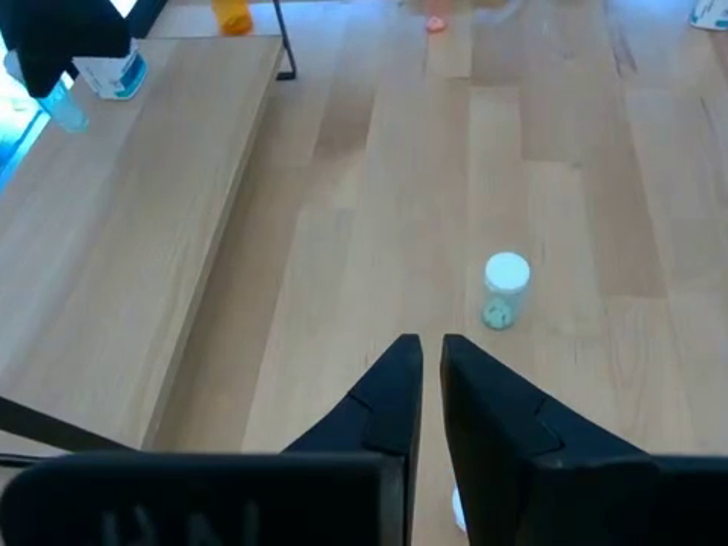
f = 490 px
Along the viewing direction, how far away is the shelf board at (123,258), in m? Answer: around 0.360 m
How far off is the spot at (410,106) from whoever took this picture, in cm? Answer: around 47.4 cm
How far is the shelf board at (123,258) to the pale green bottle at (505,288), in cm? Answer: around 26.7 cm
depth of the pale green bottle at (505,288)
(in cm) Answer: around 29.0 cm
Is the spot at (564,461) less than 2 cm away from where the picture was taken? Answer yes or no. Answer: no
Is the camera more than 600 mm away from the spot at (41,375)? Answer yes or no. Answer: no
